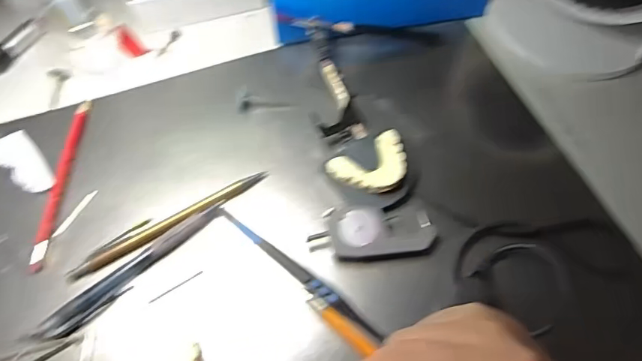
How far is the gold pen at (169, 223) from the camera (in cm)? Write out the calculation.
Opposite edges: (68, 276), (264, 173)
True size across the line of sight: about 16.4 cm
Size in pixels = sqrt((264 - 68)^2 + (276 - 173)^2) = 221 px
Focal length: about 440 px
Distance = focal length * true size / size in pixels = 440 * 16.4 / 221 = 32.7 cm
